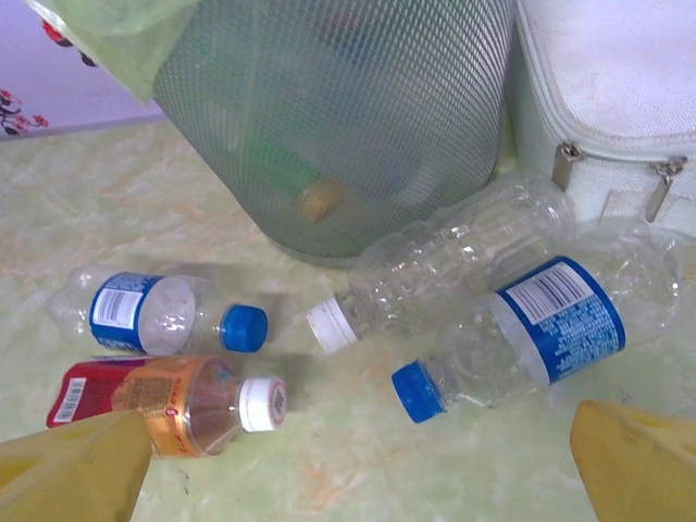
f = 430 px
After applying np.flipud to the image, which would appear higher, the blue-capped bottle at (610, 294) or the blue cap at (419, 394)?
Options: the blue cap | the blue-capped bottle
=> the blue cap
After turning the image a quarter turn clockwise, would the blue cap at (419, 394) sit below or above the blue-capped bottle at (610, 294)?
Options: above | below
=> above
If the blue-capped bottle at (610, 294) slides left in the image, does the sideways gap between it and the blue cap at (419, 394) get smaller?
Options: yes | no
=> yes
